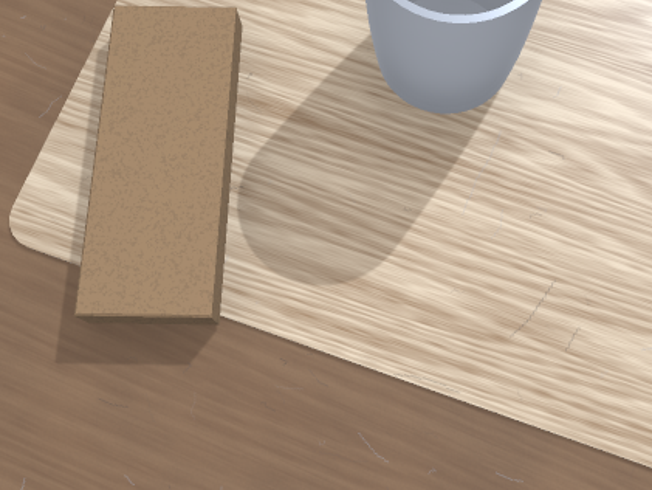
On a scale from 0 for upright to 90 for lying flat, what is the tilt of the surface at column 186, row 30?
90 degrees
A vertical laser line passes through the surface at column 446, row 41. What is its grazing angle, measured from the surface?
1 degree
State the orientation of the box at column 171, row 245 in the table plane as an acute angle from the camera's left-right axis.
88 degrees
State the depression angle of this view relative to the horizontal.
74 degrees
